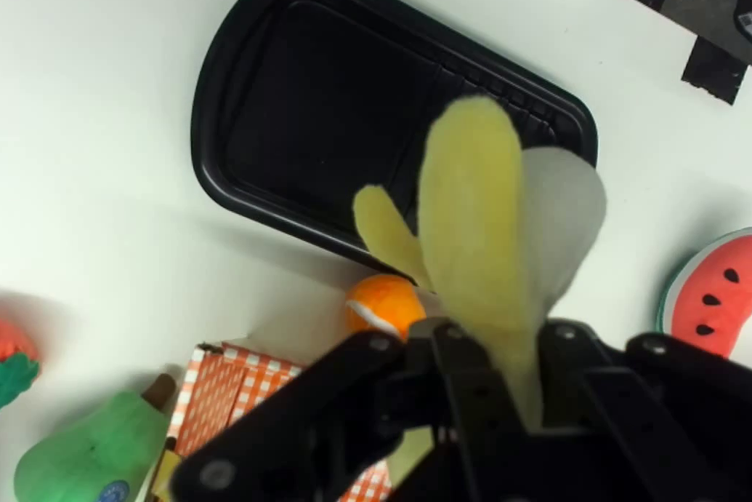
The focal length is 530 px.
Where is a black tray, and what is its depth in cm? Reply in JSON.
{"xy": [333, 75], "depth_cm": 33.5}
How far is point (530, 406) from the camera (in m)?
0.128
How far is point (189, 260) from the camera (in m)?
0.339
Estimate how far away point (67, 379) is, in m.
0.336
